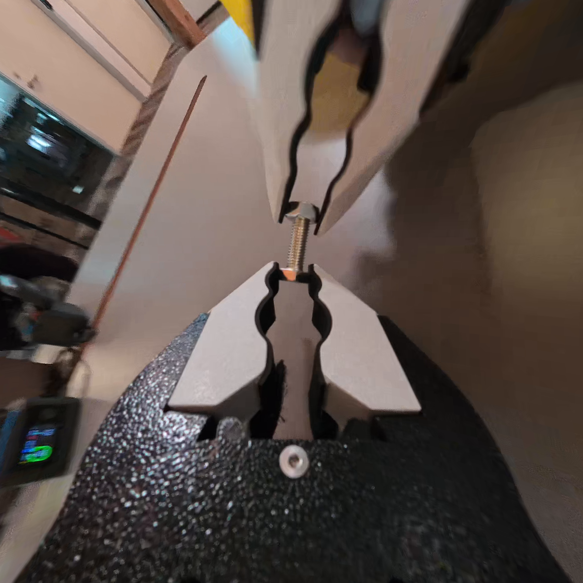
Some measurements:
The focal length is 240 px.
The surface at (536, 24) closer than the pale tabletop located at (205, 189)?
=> Yep.
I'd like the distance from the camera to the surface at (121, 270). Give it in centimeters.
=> 35.1 centimeters.
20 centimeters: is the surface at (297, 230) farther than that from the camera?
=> Nope.
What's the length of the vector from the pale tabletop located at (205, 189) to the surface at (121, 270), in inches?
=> 6.9 inches.
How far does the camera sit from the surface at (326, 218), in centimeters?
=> 12.2 centimeters.
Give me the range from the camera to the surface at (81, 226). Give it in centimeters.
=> 303.4 centimeters.
